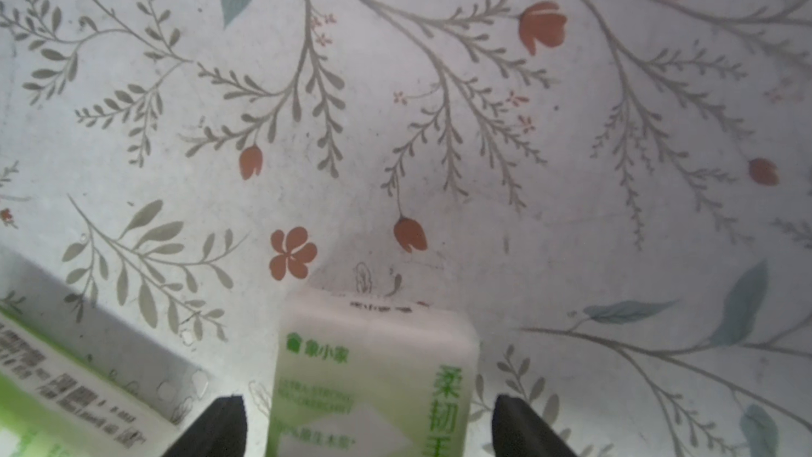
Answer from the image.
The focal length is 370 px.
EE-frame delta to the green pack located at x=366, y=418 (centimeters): 0.1 left, 0.3 up, 0.1 back
